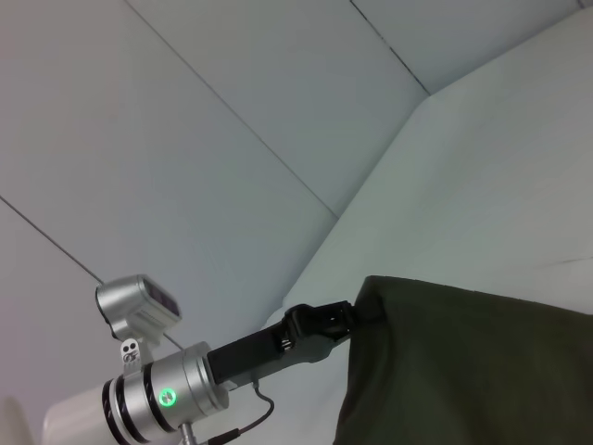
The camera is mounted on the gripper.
Find out if the spot at pixel <453, 328> is farther than 24 cm from the camera Yes
How much distance lies between the spot at pixel <367, 210> and the spot at pixel <154, 169>, point to point? Give it in cm. A rough figure will do. 37
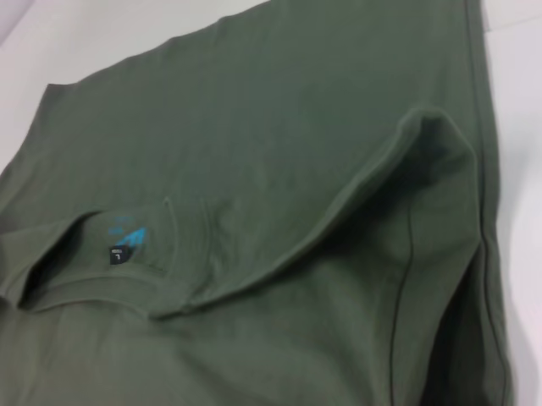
Find out if the spot at pixel <373, 104> is farther than 20 cm from the camera Yes
How much distance lies between the spot at pixel <124, 357> and the spot at pixel <31, 349>, point to point? Give it in cm. A rough figure will do. 10
